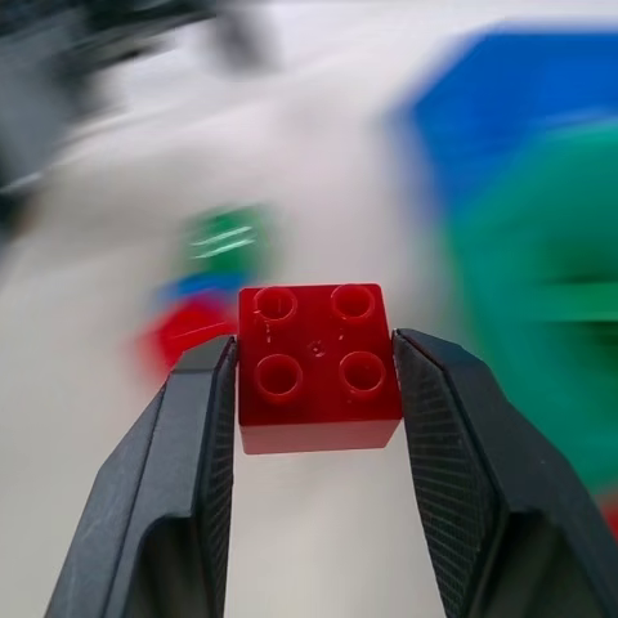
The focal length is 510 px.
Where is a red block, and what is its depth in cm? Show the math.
Location: (318, 365)
Edges: (314, 285), (322, 449)
Apparent size = sqrt((322 - 314)^2 + (449 - 285)^2) = 164 px
Actual size: about 3.4 cm
Depth = focal length * actual size / apparent size = 510 * 3.4 / 164 = 10.6 cm
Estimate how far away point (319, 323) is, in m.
0.104
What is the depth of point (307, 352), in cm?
10.1
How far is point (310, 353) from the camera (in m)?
0.101
